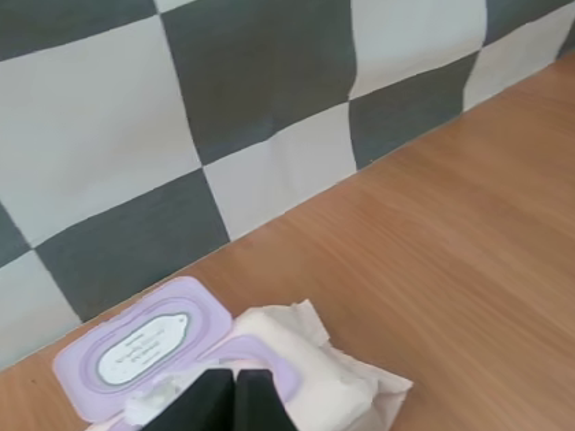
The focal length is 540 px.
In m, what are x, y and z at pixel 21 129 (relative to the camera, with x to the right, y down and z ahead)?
(-0.186, -0.060, 0.377)

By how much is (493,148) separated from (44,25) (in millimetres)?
411

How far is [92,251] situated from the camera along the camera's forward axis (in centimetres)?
46.2

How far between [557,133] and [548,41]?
0.155m

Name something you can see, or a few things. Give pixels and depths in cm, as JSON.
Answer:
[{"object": "pack", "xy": [319, 385], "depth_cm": 29.2}, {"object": "wipe", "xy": [155, 393], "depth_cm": 29.2}, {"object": "lid", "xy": [140, 349], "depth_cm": 33.9}]

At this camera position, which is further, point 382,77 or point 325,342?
point 382,77

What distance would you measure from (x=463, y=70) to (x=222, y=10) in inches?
12.23

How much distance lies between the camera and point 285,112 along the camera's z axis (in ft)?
1.633

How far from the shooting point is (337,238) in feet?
1.587

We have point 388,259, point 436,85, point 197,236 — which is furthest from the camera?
point 436,85

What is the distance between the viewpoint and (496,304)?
15.64 inches

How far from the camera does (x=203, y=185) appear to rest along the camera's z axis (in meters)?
0.492

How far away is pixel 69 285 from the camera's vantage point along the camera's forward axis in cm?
46.2

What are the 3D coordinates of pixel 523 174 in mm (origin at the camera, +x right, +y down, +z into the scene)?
(222, -38, 498)

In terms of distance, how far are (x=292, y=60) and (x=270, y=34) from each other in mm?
38

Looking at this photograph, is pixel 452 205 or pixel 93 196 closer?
pixel 93 196

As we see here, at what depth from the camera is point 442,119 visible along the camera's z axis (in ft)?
1.987

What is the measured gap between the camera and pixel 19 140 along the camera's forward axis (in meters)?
0.381
